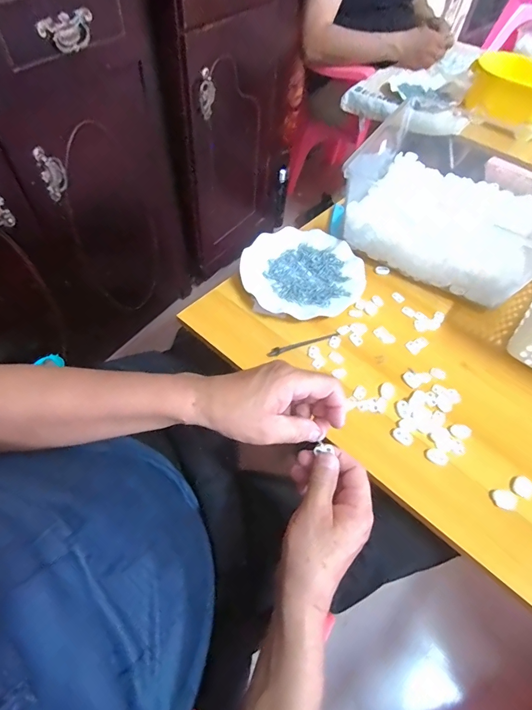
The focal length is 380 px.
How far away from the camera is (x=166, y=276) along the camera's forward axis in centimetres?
107.6

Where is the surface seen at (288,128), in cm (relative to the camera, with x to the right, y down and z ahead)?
(9.1, -92.0, 155.9)

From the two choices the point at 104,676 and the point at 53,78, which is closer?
the point at 104,676

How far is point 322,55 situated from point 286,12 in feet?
0.89

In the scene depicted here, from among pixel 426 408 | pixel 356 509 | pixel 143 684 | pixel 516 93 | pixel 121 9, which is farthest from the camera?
pixel 516 93

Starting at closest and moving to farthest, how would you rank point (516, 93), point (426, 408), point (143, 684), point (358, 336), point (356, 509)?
point (143, 684), point (356, 509), point (426, 408), point (358, 336), point (516, 93)

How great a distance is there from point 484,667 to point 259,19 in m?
1.39

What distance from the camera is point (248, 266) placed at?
580 mm

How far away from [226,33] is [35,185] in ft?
1.57

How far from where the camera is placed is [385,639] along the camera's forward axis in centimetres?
73.4

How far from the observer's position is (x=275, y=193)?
4.223ft

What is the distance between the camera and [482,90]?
884mm

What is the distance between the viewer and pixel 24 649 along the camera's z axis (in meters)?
0.20

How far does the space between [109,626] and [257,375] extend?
0.20 meters

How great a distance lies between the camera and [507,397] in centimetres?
49.1

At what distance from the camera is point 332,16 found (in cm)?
103.1

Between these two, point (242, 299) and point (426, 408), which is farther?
point (242, 299)

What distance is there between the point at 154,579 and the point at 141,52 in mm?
793

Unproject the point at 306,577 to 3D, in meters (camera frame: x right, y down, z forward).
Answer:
(0.032, 0.175, 0.301)

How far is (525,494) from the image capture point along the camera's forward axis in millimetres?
416

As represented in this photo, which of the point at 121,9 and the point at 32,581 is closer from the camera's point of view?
the point at 32,581

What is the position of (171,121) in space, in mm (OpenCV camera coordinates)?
(-197, -484, 796)

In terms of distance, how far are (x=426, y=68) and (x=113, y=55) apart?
861 mm
